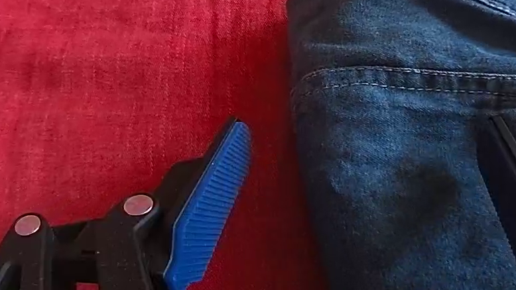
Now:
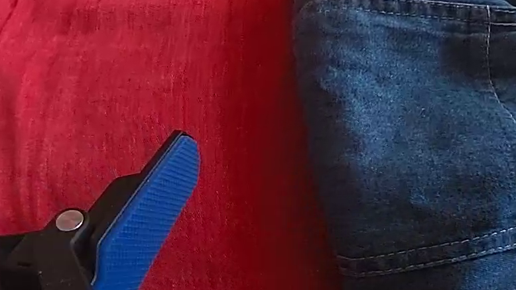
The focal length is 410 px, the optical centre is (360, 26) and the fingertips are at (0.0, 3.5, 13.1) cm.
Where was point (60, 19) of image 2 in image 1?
[20, 71]
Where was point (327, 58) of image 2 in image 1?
[339, 151]
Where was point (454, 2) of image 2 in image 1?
[485, 73]
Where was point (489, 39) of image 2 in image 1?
out of view
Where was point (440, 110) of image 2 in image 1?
[470, 208]
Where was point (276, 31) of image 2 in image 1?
[270, 96]
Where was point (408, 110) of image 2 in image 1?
[434, 211]
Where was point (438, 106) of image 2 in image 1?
[467, 203]
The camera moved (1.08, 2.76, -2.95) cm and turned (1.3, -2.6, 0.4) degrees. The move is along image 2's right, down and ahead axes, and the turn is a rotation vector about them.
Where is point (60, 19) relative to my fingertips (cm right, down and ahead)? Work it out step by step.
Match in image 1: (20, 71)
Lens distortion: too large to triangulate
Depth by eye ≈ 16.7 cm
Right of the camera ≈ -15.3 cm
Down from the camera ≈ -0.3 cm
From the fingertips = (right, down, depth) − fingertips = (-15.3, -0.3, 16.7) − (0.0, 3.5, 13.1) = (-15.3, -3.8, 3.6) cm
Between the fingers? no
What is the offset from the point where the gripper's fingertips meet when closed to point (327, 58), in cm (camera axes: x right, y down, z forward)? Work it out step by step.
Match in image 1: (339, 151)
Lens distortion: small
With the camera's turn undone = (339, 151) rotated by (-1.3, 2.6, -0.4) degrees = (358, 161)
Shift in y = 161 − 58 = 103 px
Pixels from centre = 161 − 26 = 135 px
Depth = (focal length × move down − pixels from centre × move ahead) ÷ shift = (410 × 2.76 − 135 × (-2.95)) ÷ 103 = (1131.6 − (-398.25)) ÷ 103 = 1529.85 ÷ 103 = 14.9 cm
Right of the camera = (x − centre x) × depth ÷ focal length = (327 − 360) × 14.9 ÷ 410 = -1.2 cm
Down from the camera = (y − centre y) × depth ÷ focal length = (58 − 26) × 14.9 ÷ 410 = 1.2 cm
From the fingertips = (right, down, depth) − fingertips = (-1.2, 1.2, 14.9) − (0.0, 3.5, 13.1) = (-1.2, -2.3, 1.8) cm
Between the fingers? no
